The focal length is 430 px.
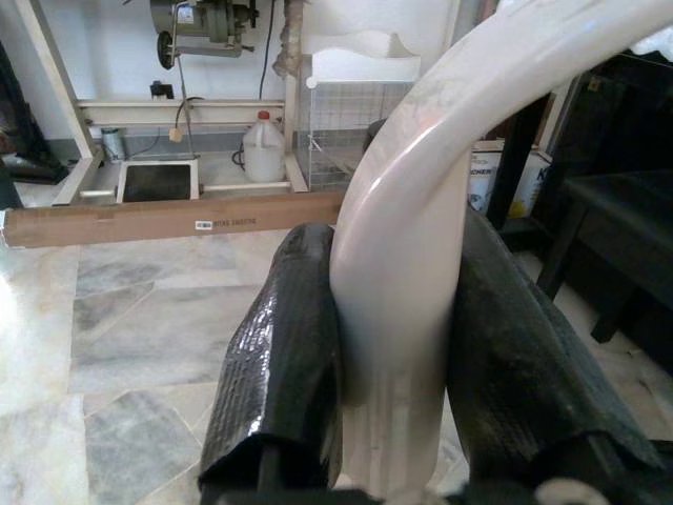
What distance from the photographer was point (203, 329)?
0.963 meters

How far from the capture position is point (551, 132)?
1235 millimetres

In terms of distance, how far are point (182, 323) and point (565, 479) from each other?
0.999m

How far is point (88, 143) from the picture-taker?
1.436m

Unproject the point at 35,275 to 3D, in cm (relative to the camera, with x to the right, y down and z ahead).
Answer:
(-76.6, 7.7, 107.3)

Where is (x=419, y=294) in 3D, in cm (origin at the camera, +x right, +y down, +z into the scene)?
(1.2, 0.7, 6.3)

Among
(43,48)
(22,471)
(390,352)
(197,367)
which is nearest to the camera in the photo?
(390,352)

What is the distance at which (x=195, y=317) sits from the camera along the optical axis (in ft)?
3.249

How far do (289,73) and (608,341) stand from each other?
1.197 meters

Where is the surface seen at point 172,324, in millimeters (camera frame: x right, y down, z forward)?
(-376, 182, 969)

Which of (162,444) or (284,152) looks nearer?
(162,444)

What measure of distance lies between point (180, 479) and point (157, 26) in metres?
1.230

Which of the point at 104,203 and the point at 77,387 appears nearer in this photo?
the point at 77,387

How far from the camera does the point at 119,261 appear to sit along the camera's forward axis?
1139 mm

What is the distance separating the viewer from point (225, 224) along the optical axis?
4.128 feet

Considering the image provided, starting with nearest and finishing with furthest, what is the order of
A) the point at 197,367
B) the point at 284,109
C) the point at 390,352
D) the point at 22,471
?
the point at 390,352 < the point at 22,471 < the point at 197,367 < the point at 284,109

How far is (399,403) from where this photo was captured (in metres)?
0.074

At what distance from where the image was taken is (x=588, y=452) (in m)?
0.062

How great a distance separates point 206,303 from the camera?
103.1 cm

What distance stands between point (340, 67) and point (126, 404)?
3.271ft

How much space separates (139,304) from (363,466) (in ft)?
3.445

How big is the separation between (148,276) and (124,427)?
1.393 feet

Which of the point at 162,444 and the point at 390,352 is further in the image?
the point at 162,444
